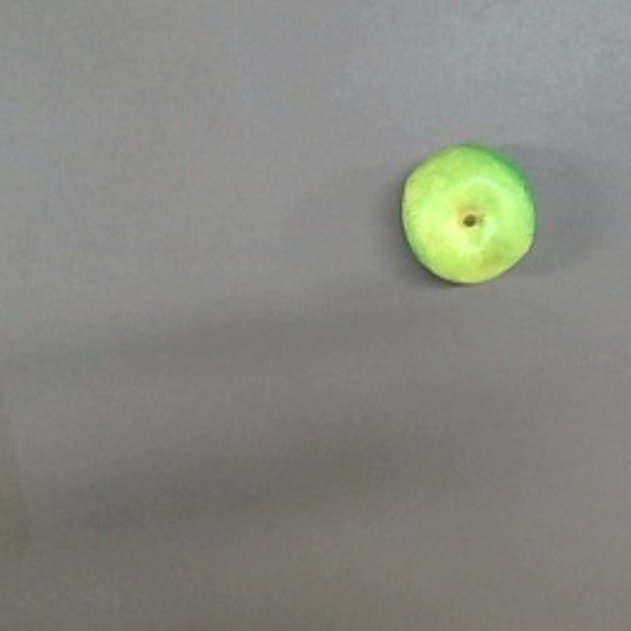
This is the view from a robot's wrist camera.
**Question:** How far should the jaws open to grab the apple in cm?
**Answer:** 7.5 cm

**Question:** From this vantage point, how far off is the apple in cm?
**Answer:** 53.3 cm

